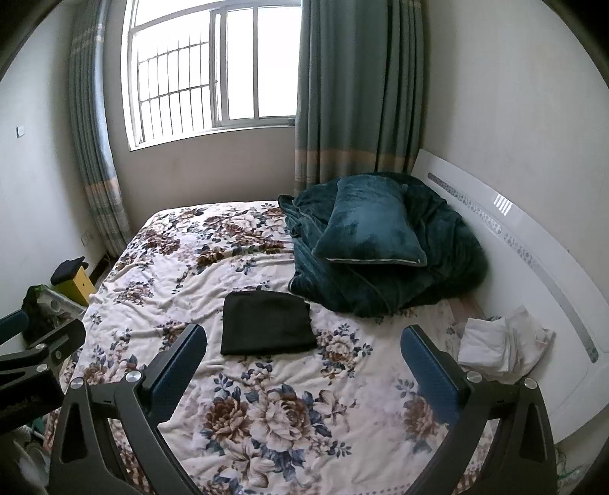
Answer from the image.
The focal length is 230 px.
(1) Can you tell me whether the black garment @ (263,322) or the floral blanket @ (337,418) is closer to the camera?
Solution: the floral blanket
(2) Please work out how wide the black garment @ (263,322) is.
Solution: 31.6 centimetres
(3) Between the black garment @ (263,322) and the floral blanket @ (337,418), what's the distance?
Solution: 41.9 centimetres
